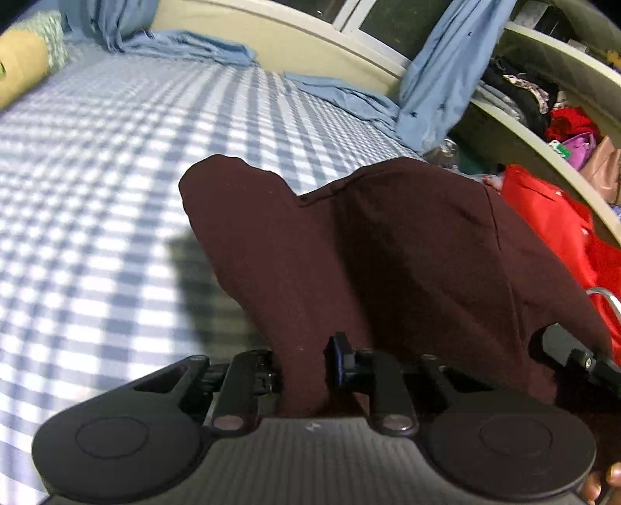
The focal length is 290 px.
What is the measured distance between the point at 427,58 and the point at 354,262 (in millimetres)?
1243

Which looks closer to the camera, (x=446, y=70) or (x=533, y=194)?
(x=533, y=194)

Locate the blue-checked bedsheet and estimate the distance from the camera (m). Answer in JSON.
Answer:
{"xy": [97, 194], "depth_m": 0.254}

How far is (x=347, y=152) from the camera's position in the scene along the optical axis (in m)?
0.657

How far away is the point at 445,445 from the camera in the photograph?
1.90 inches

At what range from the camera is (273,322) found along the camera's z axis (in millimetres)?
139

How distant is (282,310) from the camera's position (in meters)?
0.144

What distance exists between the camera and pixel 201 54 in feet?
2.520

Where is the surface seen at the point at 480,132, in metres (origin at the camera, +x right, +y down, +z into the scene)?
(0.859, -0.708, 1.187)

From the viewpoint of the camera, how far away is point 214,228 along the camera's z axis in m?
0.164

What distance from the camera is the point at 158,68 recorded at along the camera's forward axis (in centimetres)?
59.3

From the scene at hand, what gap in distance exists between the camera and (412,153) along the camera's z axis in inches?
38.83

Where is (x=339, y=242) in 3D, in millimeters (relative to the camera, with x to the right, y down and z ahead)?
(17, -18, 193)

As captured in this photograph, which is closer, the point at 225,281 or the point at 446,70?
the point at 225,281

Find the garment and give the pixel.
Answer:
(373,249)

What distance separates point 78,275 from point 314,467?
0.844 feet

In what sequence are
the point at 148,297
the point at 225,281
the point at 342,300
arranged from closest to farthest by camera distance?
the point at 225,281 < the point at 342,300 < the point at 148,297

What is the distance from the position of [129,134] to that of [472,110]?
4.771 ft

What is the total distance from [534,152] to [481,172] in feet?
0.942
